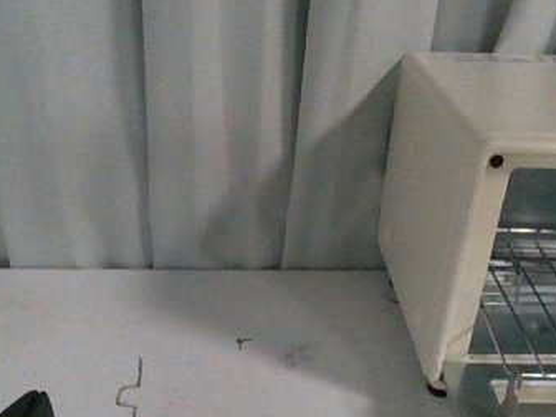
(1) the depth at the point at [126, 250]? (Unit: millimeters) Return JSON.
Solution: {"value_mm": 598}
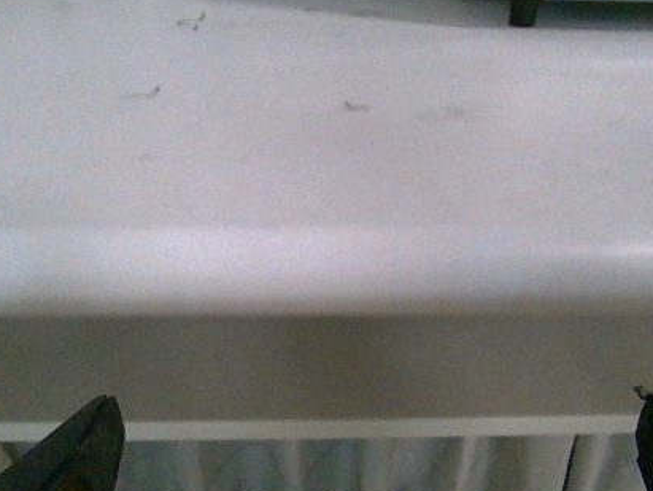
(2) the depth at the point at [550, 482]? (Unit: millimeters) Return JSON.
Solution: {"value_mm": 799}
